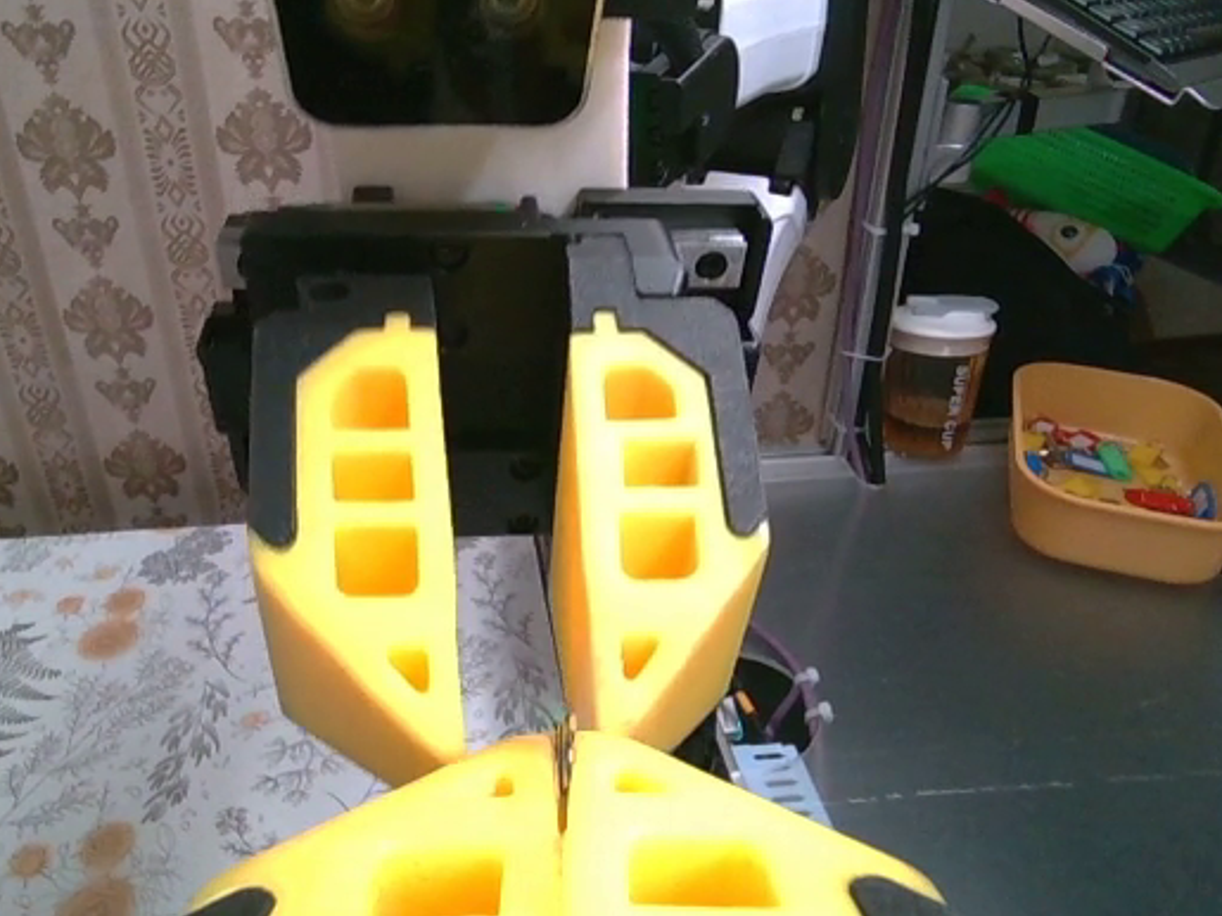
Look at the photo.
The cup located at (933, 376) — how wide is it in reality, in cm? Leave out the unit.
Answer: 8.1
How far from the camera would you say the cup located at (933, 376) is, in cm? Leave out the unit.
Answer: 79.5
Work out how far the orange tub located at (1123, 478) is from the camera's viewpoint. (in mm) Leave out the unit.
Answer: 788
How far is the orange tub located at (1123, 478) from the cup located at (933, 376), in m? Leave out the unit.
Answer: 0.184
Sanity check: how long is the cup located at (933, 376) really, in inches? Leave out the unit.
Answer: 5.6
